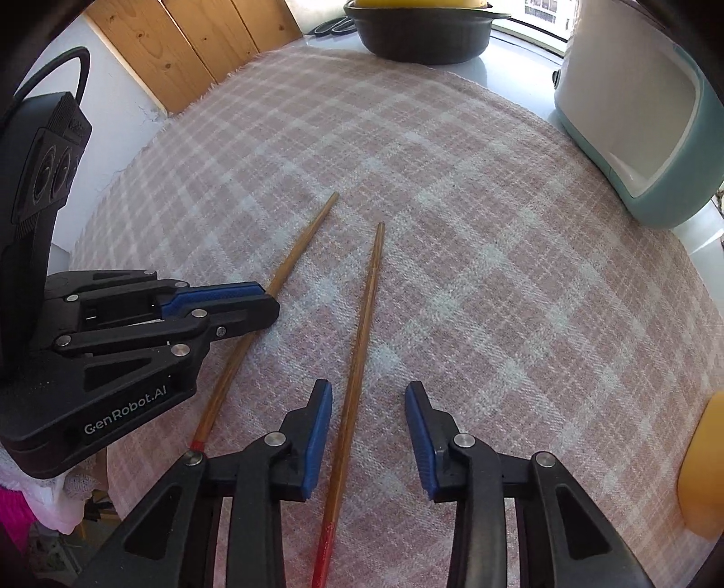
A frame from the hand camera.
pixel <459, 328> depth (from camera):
13 centimetres
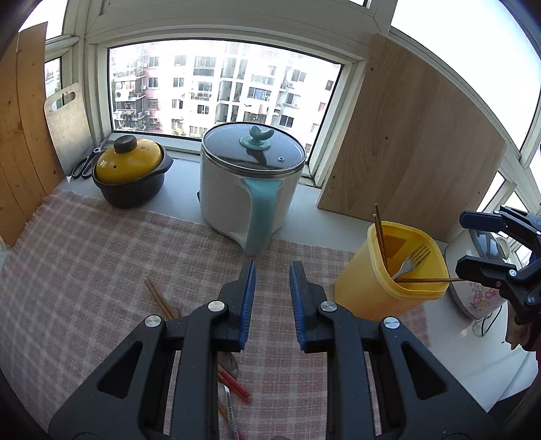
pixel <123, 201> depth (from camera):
32 centimetres
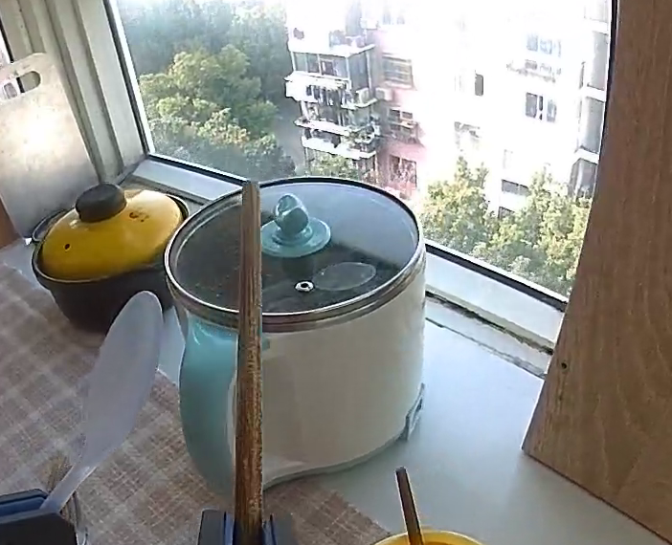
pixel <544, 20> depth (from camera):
39 centimetres
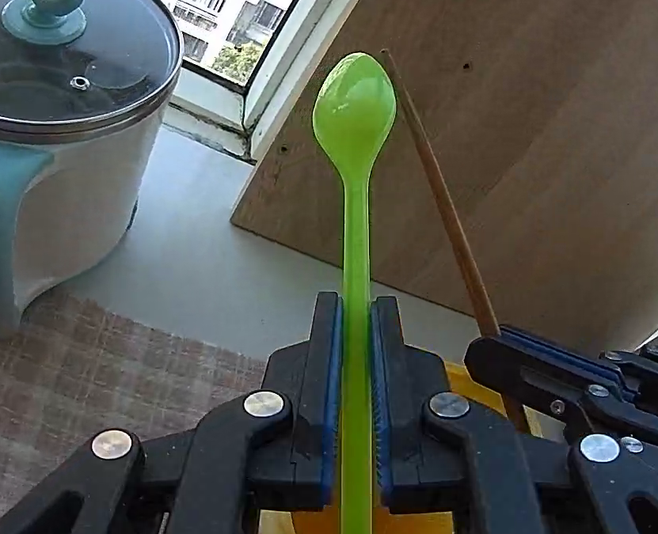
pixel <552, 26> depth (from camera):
28 centimetres
